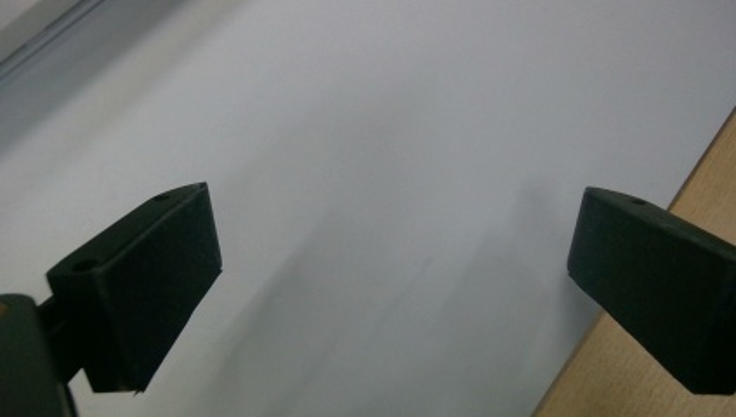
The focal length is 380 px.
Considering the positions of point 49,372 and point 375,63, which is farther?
point 375,63

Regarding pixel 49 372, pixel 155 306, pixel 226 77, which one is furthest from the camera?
pixel 226 77

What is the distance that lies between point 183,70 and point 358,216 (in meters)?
0.10

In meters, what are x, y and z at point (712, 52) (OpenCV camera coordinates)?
(0.121, -0.055, 0.132)

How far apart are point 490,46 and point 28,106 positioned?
0.20 metres

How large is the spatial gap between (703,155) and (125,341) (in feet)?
0.53

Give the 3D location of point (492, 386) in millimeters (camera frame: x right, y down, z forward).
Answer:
(34, 48, 102)

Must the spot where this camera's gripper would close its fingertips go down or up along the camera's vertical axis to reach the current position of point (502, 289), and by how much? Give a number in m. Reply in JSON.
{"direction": "down", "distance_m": 0.022}

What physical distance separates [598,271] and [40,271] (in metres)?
0.17

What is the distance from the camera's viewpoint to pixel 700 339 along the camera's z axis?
61 millimetres

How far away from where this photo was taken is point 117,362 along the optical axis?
6.2 cm

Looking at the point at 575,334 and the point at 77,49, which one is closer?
the point at 575,334

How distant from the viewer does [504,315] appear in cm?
10.8

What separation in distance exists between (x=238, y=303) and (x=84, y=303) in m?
0.06

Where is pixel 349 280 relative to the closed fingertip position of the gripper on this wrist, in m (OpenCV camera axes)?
(-0.016, 0.020, 0.006)

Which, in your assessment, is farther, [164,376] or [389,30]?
[389,30]

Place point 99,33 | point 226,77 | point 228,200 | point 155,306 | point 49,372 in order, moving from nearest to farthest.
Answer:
point 49,372 < point 155,306 < point 228,200 < point 226,77 < point 99,33

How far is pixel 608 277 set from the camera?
0.08m

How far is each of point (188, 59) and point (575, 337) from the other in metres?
0.18

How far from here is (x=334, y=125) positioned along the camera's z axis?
0.14 meters

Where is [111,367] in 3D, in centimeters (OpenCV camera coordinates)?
(-4.3, 2.6, 6.2)

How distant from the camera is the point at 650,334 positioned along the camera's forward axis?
70 millimetres

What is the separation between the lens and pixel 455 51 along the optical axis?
0.15 m

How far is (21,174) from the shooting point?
152 mm

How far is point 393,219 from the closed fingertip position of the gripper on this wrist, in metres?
0.01

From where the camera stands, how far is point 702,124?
0.12 metres

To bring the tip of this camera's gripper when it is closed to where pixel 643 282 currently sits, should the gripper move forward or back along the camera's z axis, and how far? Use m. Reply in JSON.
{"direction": "back", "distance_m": 0.041}
